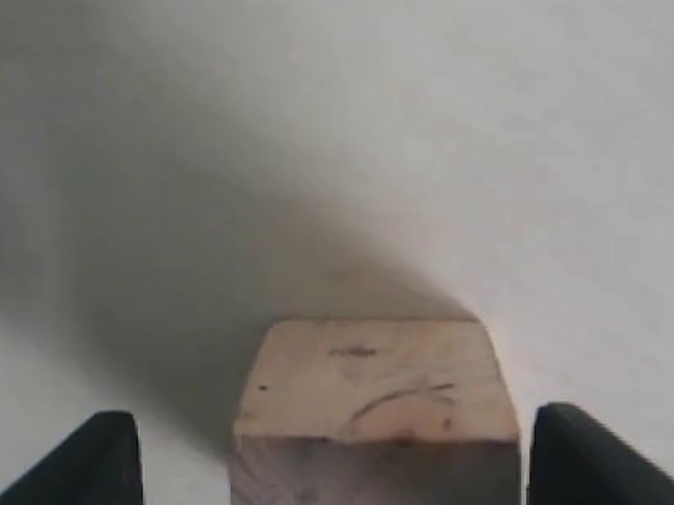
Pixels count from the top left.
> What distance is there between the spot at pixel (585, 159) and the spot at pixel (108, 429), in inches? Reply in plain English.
The vector from the spot at pixel (585, 159) to the spot at pixel (108, 429) has a length of 3 in.
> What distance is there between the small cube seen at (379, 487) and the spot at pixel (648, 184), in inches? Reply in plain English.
The vector from the small cube seen at (379, 487) to the spot at pixel (648, 184) has a length of 3 in.
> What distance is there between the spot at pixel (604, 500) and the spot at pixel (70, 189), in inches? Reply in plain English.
The vector from the spot at pixel (604, 500) to the spot at pixel (70, 189) has a length of 4 in.
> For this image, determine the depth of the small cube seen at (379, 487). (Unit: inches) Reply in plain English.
The range from the camera to the small cube seen at (379, 487) is 4 in.
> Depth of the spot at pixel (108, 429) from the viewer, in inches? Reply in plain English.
Measured from the camera, the spot at pixel (108, 429) is 4 in away.
